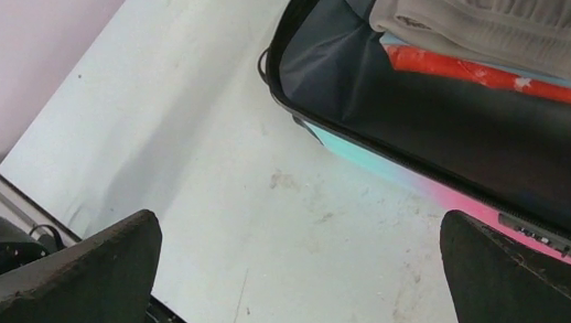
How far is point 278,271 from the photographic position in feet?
1.45

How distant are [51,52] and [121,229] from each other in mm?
666

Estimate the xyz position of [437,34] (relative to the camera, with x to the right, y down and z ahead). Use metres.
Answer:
(0.123, -0.102, 0.380)

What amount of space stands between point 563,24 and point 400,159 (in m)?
0.15

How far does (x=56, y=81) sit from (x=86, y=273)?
2.298 ft

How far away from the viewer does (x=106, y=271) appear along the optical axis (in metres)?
0.11

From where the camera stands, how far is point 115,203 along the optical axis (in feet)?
1.81

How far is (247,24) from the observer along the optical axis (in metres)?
0.59

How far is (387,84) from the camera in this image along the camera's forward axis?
0.45 metres

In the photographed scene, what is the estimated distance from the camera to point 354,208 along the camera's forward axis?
440 mm

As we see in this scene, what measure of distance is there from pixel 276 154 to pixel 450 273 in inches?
14.40

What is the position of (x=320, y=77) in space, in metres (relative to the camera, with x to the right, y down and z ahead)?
(0.032, -0.075, 0.427)

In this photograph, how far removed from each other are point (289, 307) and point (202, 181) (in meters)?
0.17

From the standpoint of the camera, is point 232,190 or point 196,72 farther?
point 196,72

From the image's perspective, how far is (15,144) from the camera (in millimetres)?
659

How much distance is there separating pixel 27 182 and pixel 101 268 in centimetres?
59.1

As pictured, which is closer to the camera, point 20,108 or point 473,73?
point 473,73

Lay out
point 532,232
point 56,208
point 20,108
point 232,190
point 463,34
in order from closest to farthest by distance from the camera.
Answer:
point 532,232
point 463,34
point 232,190
point 56,208
point 20,108

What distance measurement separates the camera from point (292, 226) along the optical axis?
45.6 cm

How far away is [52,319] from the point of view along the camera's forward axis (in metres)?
0.09

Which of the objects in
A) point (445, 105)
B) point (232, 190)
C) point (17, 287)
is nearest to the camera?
point (17, 287)

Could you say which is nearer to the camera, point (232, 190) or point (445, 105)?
point (445, 105)

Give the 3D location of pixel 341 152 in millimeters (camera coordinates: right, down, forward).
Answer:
(52, -8, 437)
